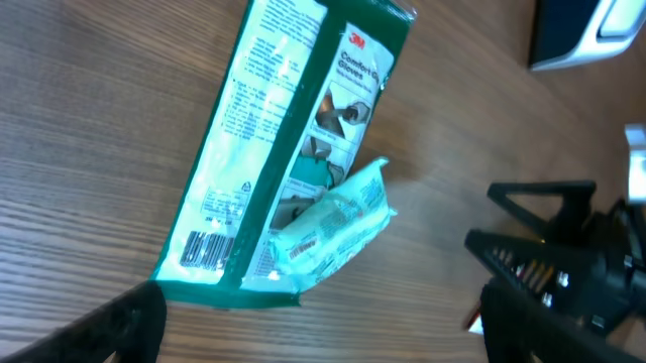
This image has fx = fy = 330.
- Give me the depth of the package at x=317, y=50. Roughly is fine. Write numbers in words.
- two hundred fifty-seven millimetres
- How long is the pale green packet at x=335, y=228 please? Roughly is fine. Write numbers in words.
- one hundred twelve millimetres
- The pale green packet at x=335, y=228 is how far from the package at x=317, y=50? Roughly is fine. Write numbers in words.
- one hundred forty-three millimetres
